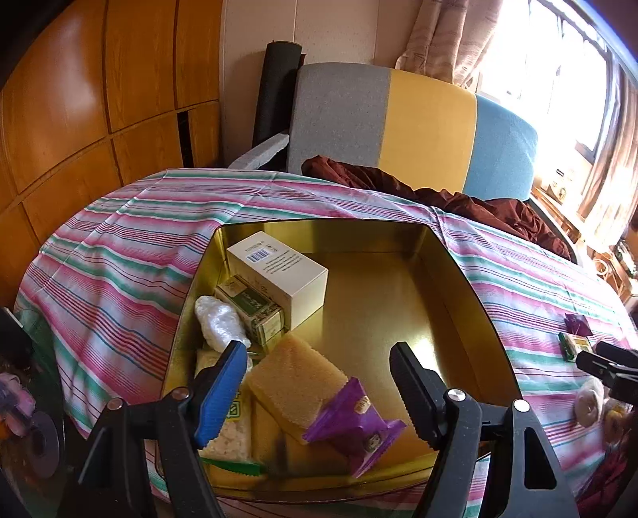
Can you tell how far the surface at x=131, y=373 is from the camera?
about 7.1 in
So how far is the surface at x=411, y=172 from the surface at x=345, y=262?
about 30.4 in
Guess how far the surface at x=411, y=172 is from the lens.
about 34.3 in
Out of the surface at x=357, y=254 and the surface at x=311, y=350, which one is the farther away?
the surface at x=357, y=254
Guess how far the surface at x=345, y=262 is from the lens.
about 12.3 in
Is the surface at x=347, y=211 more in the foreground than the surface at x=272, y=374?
no
